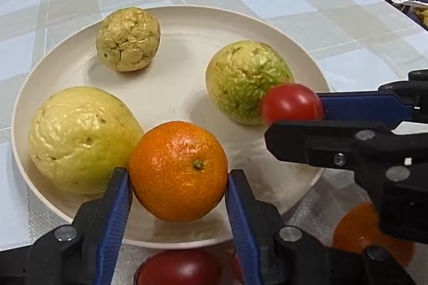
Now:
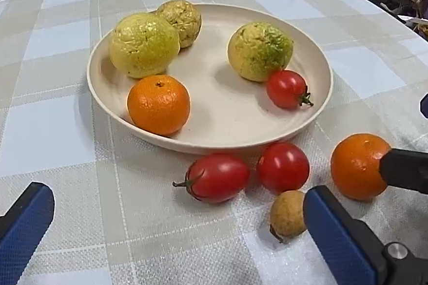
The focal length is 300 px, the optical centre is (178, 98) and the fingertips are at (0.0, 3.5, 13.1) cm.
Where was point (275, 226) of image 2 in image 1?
out of view
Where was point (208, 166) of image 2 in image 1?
[164, 270]
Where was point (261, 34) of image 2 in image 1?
[247, 64]
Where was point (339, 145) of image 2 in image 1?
[341, 222]
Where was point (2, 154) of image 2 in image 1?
out of view
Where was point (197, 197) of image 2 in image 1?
out of view
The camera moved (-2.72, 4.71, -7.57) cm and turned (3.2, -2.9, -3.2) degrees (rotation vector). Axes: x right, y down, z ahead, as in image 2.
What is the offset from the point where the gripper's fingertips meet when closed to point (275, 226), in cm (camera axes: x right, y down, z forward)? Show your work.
Same point in image 1: out of view, so can't triangulate
Depth by eye: about 18.0 cm
Right of the camera: about 6.5 cm
Down from the camera: about 8.6 cm
Offset = (right, down, depth) - fingertips = (6.5, 8.6, 18.0) - (0.0, 3.5, 13.1) = (6.5, 5.1, 4.9) cm
Between the fingers? no
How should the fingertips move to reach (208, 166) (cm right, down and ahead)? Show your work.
Same point in image 1: (164, 270)
Lens distortion: too large to triangulate
Depth by eye: about 20.3 cm
Right of the camera = (x - centre x) * depth / focal length = (208 - 178) * 20.3 / 300 = 2.0 cm
Down from the camera = (y - centre y) * depth / focal length = (166 - 98) * 20.3 / 300 = 4.6 cm
Offset = (right, down, depth) - fingertips = (2.0, 4.6, 20.3) - (0.0, 3.5, 13.1) = (2.0, 1.1, 7.2) cm
Between the fingers? no
